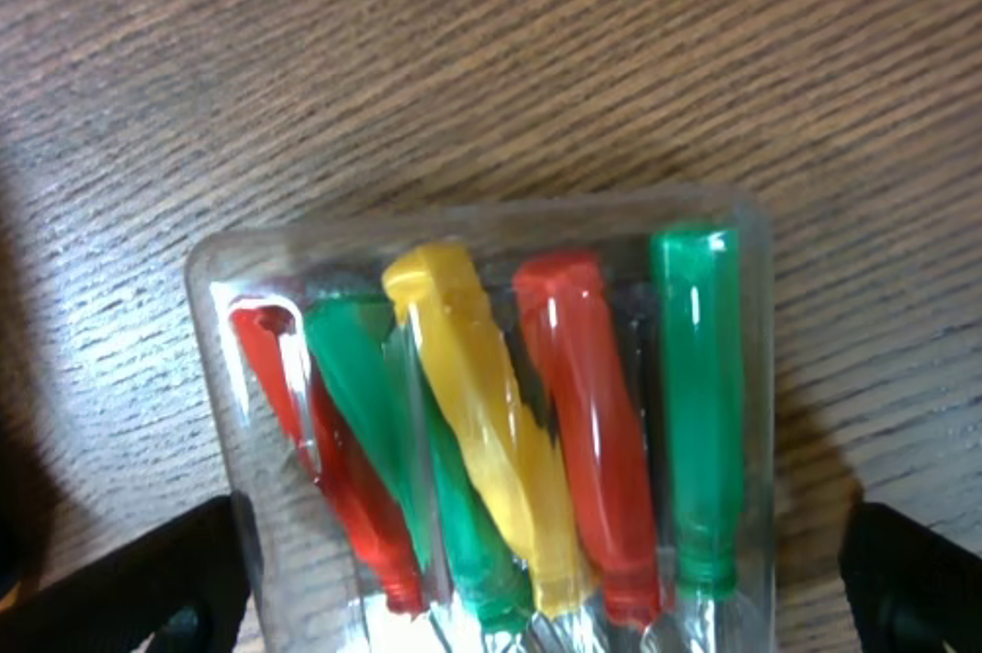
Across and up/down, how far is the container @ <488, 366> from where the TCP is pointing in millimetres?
Left by 7 millimeters, then up by 33 millimeters
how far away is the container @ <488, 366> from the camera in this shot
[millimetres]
75 millimeters
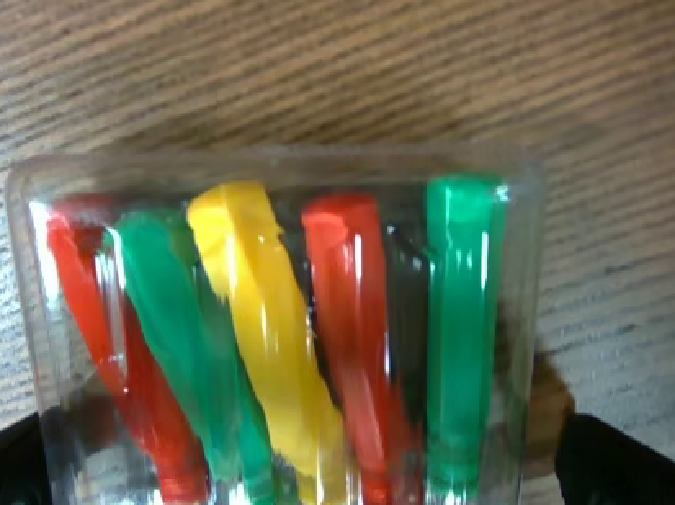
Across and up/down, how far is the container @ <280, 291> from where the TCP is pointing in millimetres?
Left by 5 millimeters, then up by 36 millimeters
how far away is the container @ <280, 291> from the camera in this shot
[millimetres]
69 millimeters
